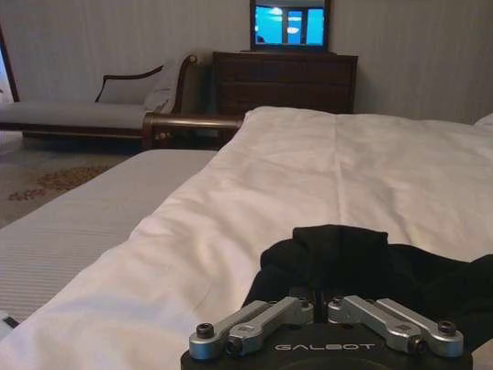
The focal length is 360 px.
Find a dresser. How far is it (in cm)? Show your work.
Location: (316, 81)
Endpoints: (215, 83), (354, 83)
Apparent size = 354 - 215 = 139 px
True size ≈ 110.2 cm
Depth = focal length × true size / apparent size = 360 × 110.2 / 139 = 285.4 cm
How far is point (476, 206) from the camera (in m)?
0.584
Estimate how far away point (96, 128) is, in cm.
283.7
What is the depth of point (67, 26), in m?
3.169
